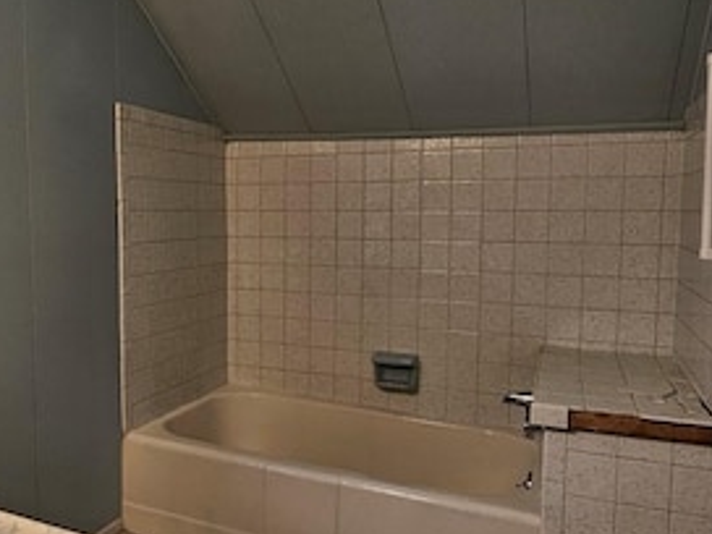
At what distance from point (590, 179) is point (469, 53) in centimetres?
67

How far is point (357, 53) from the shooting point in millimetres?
2400

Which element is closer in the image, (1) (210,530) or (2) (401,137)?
(1) (210,530)

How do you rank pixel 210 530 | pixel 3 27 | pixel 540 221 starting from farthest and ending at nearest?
pixel 540 221, pixel 210 530, pixel 3 27

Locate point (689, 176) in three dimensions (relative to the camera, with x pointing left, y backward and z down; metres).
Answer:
(-1.05, -2.41, -0.29)

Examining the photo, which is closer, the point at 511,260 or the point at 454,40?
the point at 454,40

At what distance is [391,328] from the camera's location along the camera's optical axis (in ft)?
9.49

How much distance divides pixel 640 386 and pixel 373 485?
2.75 feet

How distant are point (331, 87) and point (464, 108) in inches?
19.4

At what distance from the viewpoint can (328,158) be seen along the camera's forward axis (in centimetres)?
288

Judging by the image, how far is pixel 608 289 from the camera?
2.67 m

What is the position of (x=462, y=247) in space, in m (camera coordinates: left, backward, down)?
(-0.39, -2.79, -0.08)

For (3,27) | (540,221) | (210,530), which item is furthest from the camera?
(540,221)

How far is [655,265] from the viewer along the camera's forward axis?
2614 mm

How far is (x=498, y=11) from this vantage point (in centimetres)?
218

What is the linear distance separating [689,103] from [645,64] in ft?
0.80

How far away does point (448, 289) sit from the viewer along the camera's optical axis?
282 cm

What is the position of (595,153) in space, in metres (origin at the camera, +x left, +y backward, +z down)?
(-0.84, -2.63, -0.41)

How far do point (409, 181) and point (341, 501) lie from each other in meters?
1.29

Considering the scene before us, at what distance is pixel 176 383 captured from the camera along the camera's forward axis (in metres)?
2.68

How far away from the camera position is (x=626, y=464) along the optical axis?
1.87 meters

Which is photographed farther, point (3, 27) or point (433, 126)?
point (433, 126)

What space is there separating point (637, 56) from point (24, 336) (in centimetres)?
205
